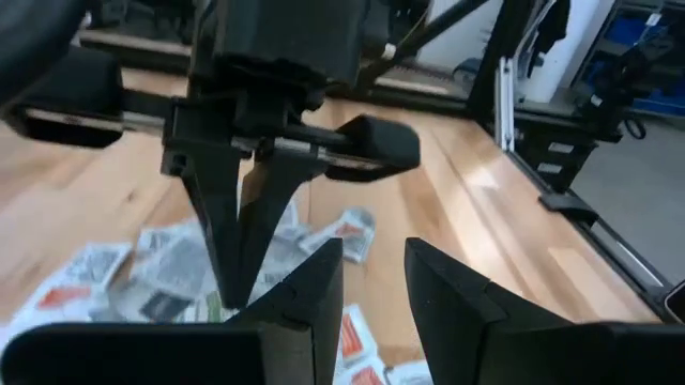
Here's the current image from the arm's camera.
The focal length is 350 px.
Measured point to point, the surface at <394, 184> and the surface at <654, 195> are 2.590 m apart.
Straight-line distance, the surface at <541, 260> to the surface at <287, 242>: 0.220 m.
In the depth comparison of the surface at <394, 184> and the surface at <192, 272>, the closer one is the surface at <192, 272>.
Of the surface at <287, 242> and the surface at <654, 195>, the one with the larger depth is the surface at <654, 195>.
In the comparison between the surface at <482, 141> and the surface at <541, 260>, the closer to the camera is the surface at <541, 260>.
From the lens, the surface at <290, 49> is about 0.117 m away.
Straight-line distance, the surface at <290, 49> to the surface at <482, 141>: 0.468 m.
